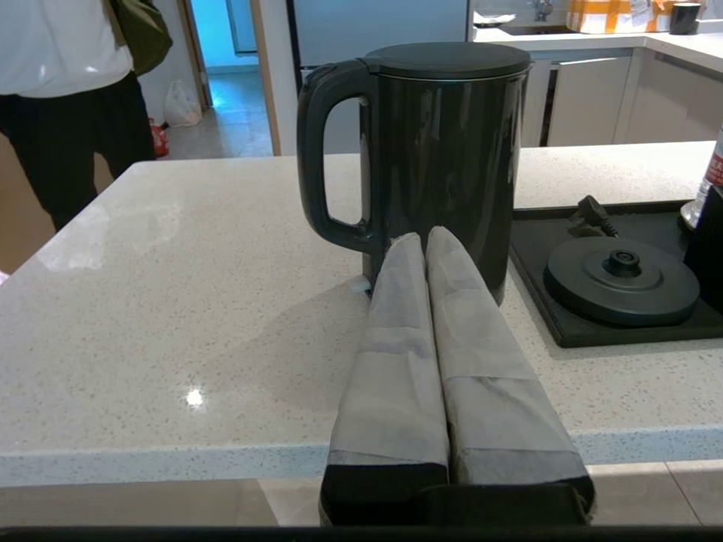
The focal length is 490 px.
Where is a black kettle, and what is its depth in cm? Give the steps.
Position in the image: (438, 159)
Edges: (296, 150), (516, 175)
Span in pixels = sqrt((516 - 296)^2 + (175 - 150)^2) = 221 px
Physical span ≈ 17.5 cm
Distance from the camera = focal length * physical span / span in pixels = 490 * 17.5 / 221 = 38.8 cm
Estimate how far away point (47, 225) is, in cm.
214.0
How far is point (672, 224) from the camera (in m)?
0.609
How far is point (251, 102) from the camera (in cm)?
501.5
